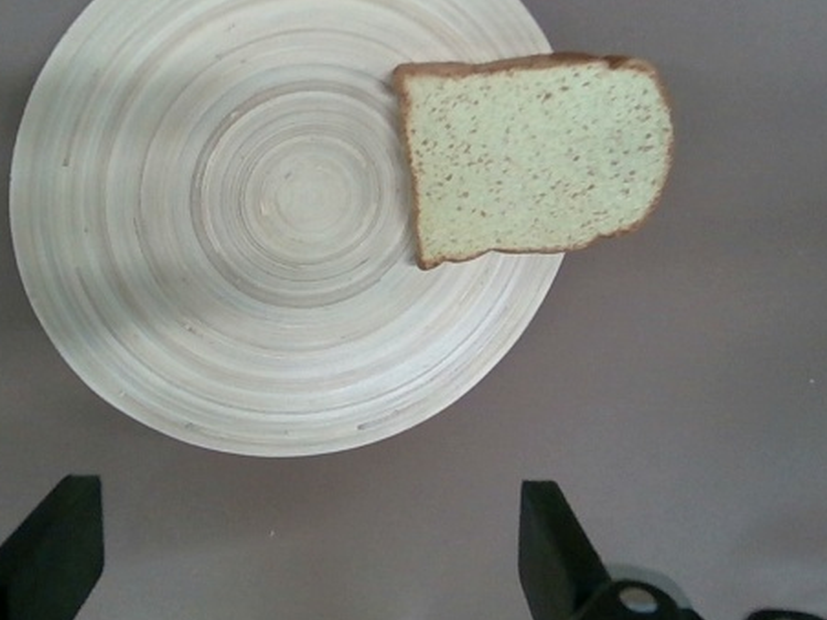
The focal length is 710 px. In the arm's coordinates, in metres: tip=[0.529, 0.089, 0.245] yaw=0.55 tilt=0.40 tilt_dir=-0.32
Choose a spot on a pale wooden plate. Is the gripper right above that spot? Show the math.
Pale wooden plate: at (227, 200)
Spot straight below the gripper: (219, 178)
Offset right in the image ≈ 0.003 m
Offset up in the image ≈ -0.012 m
Image right, in the arm's axes = (cos(yaw), sin(yaw)) = (cos(0.55), sin(0.55)) = (0.853, 0.523)
Image up, in the arm's axes = (-sin(yaw), cos(yaw)) = (-0.523, 0.853)
Move = offset right · image right + offset up · image up = 0.003 · (0.853, 0.523) + (-0.012) · (-0.523, 0.853) = (0.009, -0.009) m
New position = tip + move = (0.529, 0.089) + (0.009, -0.009) = (0.538, 0.080) m
Length of the move = √(0.009² + (-0.009)²) = 0.013 m
Lined up (within 0.02 m)? 0.013 < 0.02, so yes
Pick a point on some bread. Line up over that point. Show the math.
Bread: at (537, 152)
Spot straight below the gripper: (219, 178)
Offset right in the image ≈ 0.165 m
Offset up in the image ≈ 0.010 m
Image right, in the arm's axes = (cos(yaw), sin(yaw)) = (cos(0.55), sin(0.55)) = (0.853, 0.523)
Image up, in the arm's axes = (-sin(yaw), cos(yaw)) = (-0.523, 0.853)
Move = offset right · image right + offset up · image up = 0.165 · (0.853, 0.523) + 0.010 · (-0.523, 0.853) = (0.136, 0.095) m
New position = tip + move = (0.529, 0.089) + (0.136, 0.095) = (0.665, 0.184) m
Length of the move = √(0.136² + 0.095²) = 0.166 m
Lined up already (within 0.02 m)? 0.166 ≥ 0.02, so no
